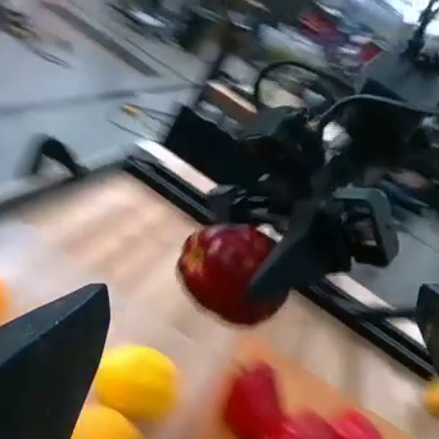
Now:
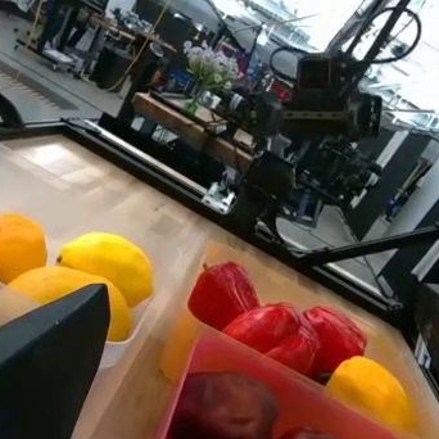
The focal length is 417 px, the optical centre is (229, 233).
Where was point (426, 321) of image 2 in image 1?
on the gripper
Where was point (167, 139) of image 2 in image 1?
[239, 130]
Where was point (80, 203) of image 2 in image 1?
[128, 269]
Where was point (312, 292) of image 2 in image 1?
[358, 352]
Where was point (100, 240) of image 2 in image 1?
[129, 361]
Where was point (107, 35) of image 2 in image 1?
out of view
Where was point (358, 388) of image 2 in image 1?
out of view
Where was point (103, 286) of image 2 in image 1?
on the gripper
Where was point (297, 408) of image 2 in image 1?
out of view
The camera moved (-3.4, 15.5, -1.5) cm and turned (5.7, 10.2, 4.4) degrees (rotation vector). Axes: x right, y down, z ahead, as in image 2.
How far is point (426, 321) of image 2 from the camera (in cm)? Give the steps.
Match in image 1: it moves with the camera, so can't triangulate
Estimated depth ≈ 10.3 cm
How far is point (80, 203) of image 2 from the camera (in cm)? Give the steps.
Match in image 1: (128, 269)
Lens distortion: small
Corrected for the turn = (128, 269) rotated by (-5.7, -10.2, -4.4) degrees = (48, 326)
Disparity in y = 326 - 203 = 123 px
Pixels from centre = 326 - 233 = 93 px
Depth = (focal length * move down - pixels from centre * move ahead) / disparity = (417 * 15.5 - 93 * (-1.5)) / 123 = (6463.5 - (-139.5)) / 123 = 6603 / 123 = 53.7 cm
